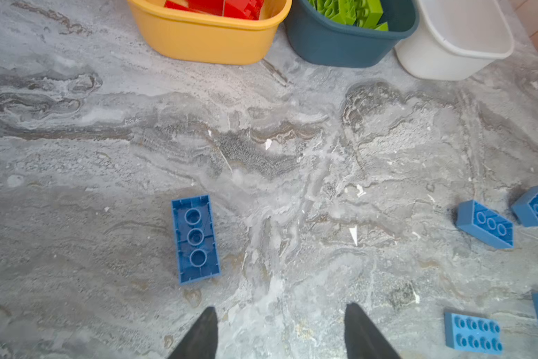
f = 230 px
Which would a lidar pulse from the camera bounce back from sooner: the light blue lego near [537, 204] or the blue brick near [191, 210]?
the blue brick
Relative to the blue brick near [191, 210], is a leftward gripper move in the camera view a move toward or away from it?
toward
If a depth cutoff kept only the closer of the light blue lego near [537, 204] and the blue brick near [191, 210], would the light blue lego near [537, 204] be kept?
no
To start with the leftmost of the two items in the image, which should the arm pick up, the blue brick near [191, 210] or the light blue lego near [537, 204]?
the blue brick
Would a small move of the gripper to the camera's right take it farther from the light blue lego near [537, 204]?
no
